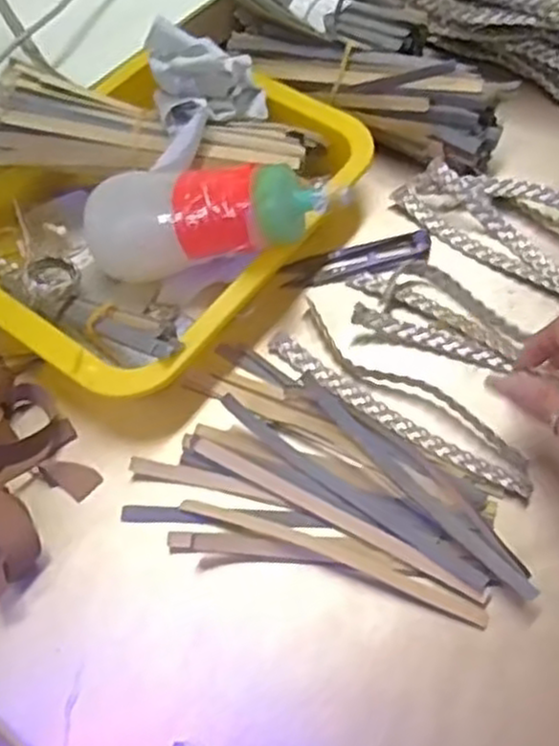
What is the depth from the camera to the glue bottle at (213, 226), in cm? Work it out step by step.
Opposite edges: (84, 211), (343, 194)
True size across the view ≈ 15.2 cm
Size in the image = √((343 - 84)² + (211 - 194)²) = 260 px
Focal length ≈ 770 px
Distance = focal length · true size / size in the image = 770 · 15.2 / 260 = 45.0 cm
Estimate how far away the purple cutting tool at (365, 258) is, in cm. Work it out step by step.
Opposite edges: (284, 282), (430, 246)
True size across the view ≈ 9.8 cm
Size in the image = √((430 - 284)² + (282 - 246)²) = 150 px
Distance = focal length · true size / size in the image = 770 · 9.8 / 150 = 50.3 cm
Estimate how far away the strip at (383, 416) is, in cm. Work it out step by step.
Opposite edges: (269, 343), (531, 495)
True size across the view ≈ 17.7 cm
Size in the image = √((531 - 269)² + (495 - 343)²) = 303 px
Distance = focal length · true size / size in the image = 770 · 17.7 / 303 = 45.0 cm
